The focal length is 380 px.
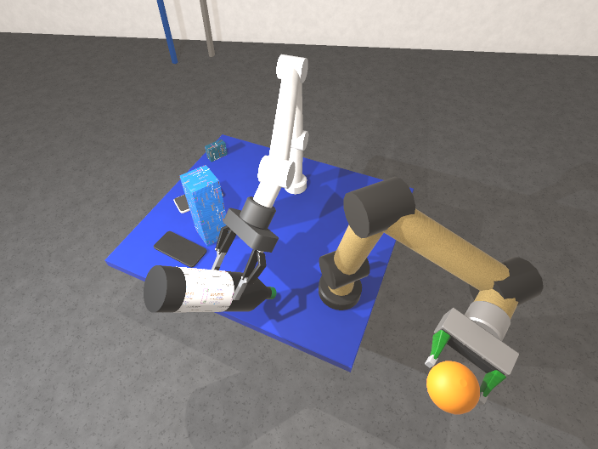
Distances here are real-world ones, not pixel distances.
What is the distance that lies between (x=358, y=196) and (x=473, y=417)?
4.388 ft

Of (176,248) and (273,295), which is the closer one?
(273,295)

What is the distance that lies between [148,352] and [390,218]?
4.704 ft

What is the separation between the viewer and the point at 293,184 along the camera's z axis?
1.168 metres

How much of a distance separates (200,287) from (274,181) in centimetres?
25.1

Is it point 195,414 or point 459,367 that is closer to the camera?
point 459,367

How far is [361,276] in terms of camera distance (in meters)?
0.861

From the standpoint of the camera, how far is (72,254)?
6.491 ft

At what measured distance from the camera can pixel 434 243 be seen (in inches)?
25.11

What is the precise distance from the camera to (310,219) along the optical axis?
3.683 feet

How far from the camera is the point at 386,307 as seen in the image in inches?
71.06

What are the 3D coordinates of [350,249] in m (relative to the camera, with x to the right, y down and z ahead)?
(0.100, 0.049, 0.738)

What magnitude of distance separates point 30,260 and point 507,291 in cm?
219.9

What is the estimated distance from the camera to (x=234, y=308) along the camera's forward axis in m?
0.805

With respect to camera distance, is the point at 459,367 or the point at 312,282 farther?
the point at 312,282

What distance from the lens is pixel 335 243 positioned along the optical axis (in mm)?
1066

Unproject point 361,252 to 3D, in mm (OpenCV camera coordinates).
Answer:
(121, 55, 734)
